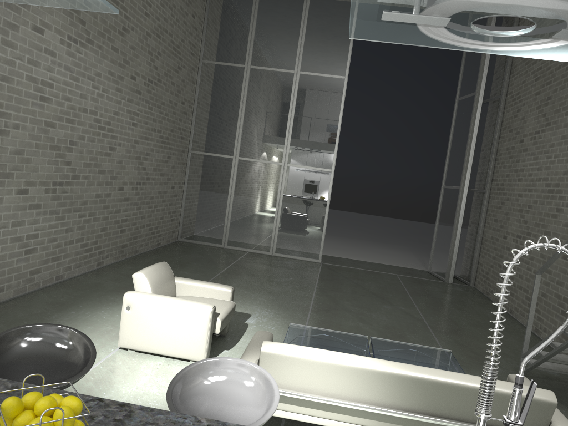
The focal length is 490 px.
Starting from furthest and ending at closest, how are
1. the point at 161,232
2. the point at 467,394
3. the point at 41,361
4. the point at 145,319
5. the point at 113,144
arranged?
the point at 161,232 > the point at 113,144 > the point at 145,319 > the point at 467,394 > the point at 41,361

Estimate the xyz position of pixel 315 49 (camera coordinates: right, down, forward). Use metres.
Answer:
(0.68, -3.47, 10.42)

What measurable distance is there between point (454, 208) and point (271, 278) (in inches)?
177

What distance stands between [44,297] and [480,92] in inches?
346

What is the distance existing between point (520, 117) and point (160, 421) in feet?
30.2

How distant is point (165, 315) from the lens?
14.3ft

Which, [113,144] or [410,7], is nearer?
[410,7]

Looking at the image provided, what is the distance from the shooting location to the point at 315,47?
410 inches

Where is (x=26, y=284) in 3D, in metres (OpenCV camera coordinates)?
(-2.99, 0.83, 5.71)

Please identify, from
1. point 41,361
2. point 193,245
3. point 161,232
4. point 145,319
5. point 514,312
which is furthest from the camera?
point 193,245

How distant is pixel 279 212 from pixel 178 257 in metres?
2.56

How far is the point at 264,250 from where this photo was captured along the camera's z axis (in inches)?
426

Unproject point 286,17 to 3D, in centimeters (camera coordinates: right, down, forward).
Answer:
(5, -416, 1045)

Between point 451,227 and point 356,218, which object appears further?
point 356,218

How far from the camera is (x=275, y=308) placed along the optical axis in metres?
6.56

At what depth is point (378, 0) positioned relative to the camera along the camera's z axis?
702 millimetres

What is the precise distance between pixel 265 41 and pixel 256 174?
2.84m

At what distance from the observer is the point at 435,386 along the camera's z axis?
2982 millimetres

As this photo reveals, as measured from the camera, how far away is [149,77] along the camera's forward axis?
828cm

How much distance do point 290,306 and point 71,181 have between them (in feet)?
10.9

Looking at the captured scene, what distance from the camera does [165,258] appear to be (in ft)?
29.2

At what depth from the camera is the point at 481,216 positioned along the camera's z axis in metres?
10.2

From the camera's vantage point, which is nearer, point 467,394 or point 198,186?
point 467,394
